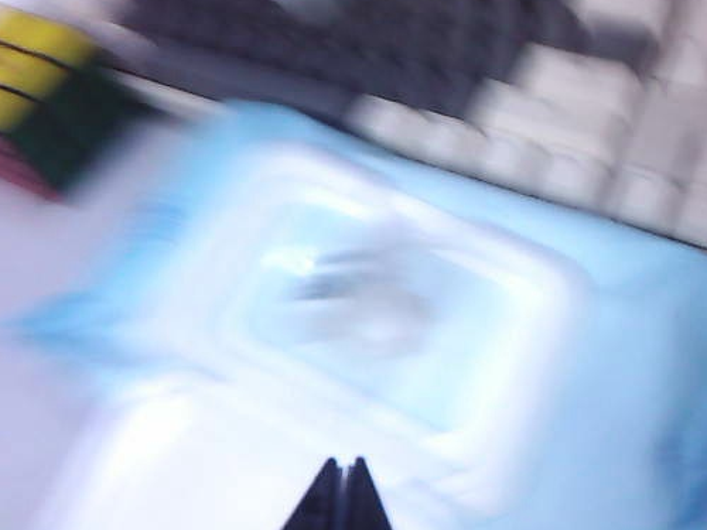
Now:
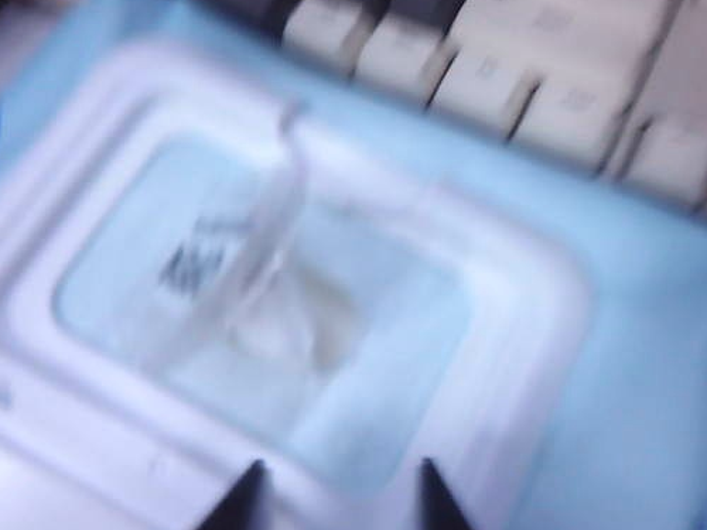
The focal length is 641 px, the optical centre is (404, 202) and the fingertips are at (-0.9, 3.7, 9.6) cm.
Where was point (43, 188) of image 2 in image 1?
[208, 247]
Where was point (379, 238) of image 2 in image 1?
[444, 261]
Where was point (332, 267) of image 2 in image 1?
[410, 286]
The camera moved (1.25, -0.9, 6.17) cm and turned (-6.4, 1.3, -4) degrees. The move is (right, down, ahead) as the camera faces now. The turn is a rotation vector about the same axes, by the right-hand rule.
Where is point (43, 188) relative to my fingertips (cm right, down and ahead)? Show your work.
Same point in image 1: (208, 247)
Lens distortion: small
Without the rotation = (208, 247) rotated by (6.4, -1.3, 4) degrees = (192, 161)
Parallax in x = 192 - 43 = 149 px
Pixels from centre = 192 - 404 = -212 px
Depth = (focal length * move right - pixels from centre * move ahead) / parallax = (641 * 1.25 - (-212) * 6.17) / 149 = (801.25 - (-1308.04)) / 149 = 2109.29 / 149 = 14.2 cm
Right of the camera = (x - centre x) * depth / focal length = (43 - 404) * 14.2 / 641 = -8.0 cm
Down from the camera = (y - centre y) * depth / focal length = (188 - 202) * 14.2 / 641 = -0.3 cm
From the fingertips = (right, down, depth) - fingertips = (-8.0, -0.3, 14.2) - (-0.9, 3.7, 9.6) = (-7.1, -4.0, 4.6) cm
Would closing now pinch that exact spot? no
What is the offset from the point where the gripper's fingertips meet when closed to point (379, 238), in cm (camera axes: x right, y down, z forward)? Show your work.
Same point in image 1: (444, 261)
Lens distortion: small
Without the rotation = (444, 261) rotated by (6.4, -1.3, 4) degrees = (428, 191)
Parallax in x = 428 - 379 = 49 px
Pixels from centre = 428 - 404 = 24 px
Depth = (focal length * move right - pixels from centre * move ahead) / parallax = (641 * 1.25 - 24 * 6.17) / 49 = (801.25 - 148.08) / 49 = 653.17 / 49 = 13.3 cm
Right of the camera = (x - centre x) * depth / focal length = (379 - 404) * 13.3 / 641 = -0.5 cm
Down from the camera = (y - centre y) * depth / focal length = (238 - 202) * 13.3 / 641 = 0.7 cm
From the fingertips = (right, down, depth) - fingertips = (-0.5, 0.7, 13.3) - (-0.9, 3.7, 9.6) = (0.4, -3.0, 3.7) cm
Would closing now pinch that exact spot? no
